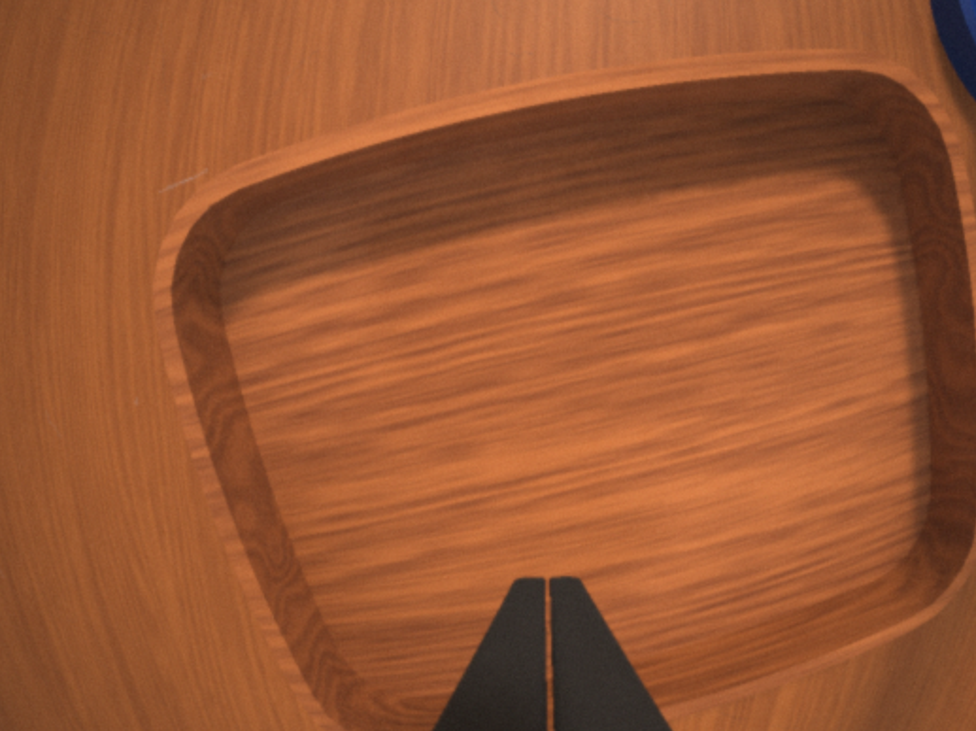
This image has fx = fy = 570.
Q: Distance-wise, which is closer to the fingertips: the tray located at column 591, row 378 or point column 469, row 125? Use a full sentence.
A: Of the tray and point column 469, row 125, the manipulator's fingertips sit nearer to the tray.
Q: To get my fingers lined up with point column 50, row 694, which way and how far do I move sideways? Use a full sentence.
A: The left/right gap between the gripper fingers and point column 50, row 694 measures 25.8 centimeters to the left.
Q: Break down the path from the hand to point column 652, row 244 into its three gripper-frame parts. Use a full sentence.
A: To bring the fingertips to point column 652, row 244, the gripper must move 3.1 centimeters to the right, 7.5 centimeters up and 5.4 centimeters forward.
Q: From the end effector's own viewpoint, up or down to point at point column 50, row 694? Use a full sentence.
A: In the wrist camera image, pointing straight at point column 50, row 694 requires the gripper to move down.
